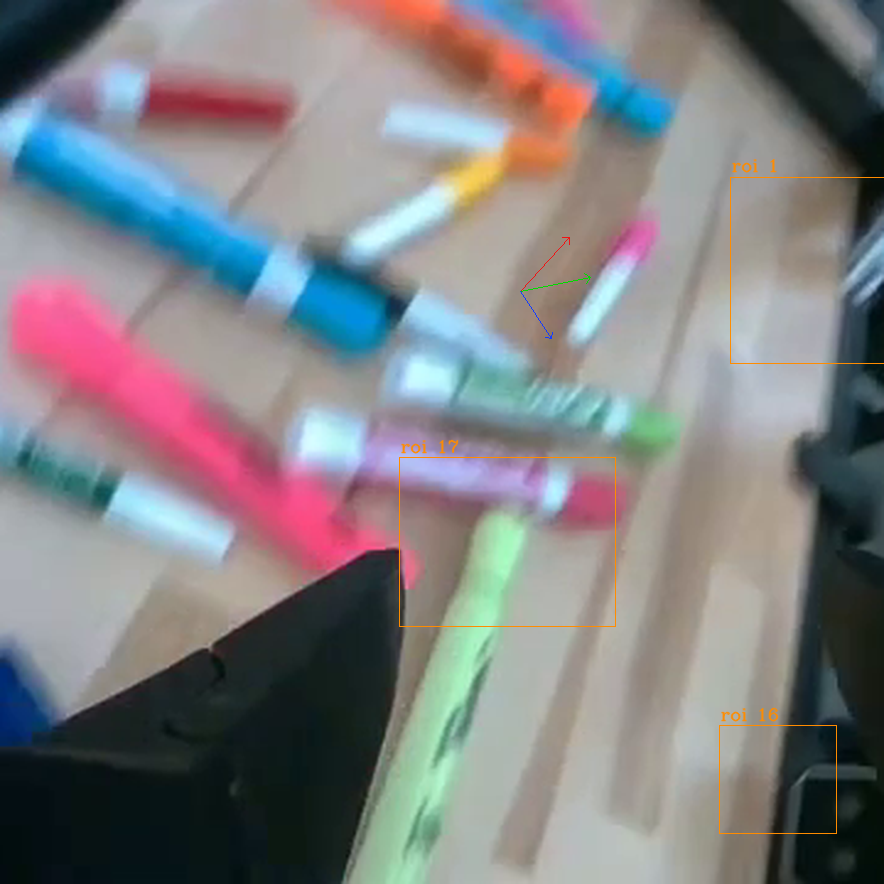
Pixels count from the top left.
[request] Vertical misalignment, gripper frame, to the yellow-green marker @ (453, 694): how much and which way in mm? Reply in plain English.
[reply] Around 83 mm down, I think.
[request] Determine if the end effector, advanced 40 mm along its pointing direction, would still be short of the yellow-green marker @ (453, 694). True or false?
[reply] true
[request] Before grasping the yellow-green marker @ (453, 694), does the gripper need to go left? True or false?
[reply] true
